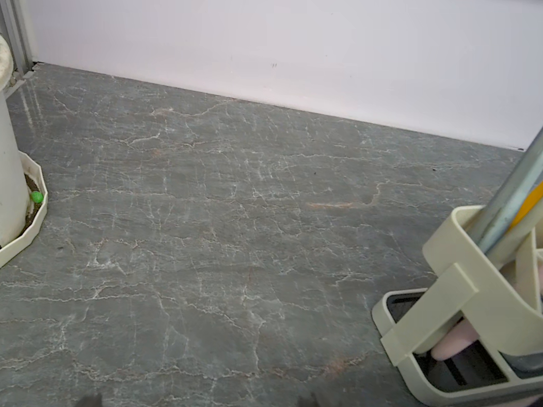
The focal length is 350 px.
If I drew a straight line from the surface at column 462, row 308 to the surface at column 447, row 279, how long would it be? Give it in cm.
roughly 1.8 centimeters
is the surface at column 67, row 90 more distant from the lens than the surface at column 462, row 308
Yes
Tell me the distance from the viewpoint to the surface at column 447, row 279. Give it in cm.
Its depth is about 24.8 centimeters.
Measure the surface at column 67, row 90 to the surface at column 9, row 292, straight line. Give it in cm.
31.0 centimeters or so.
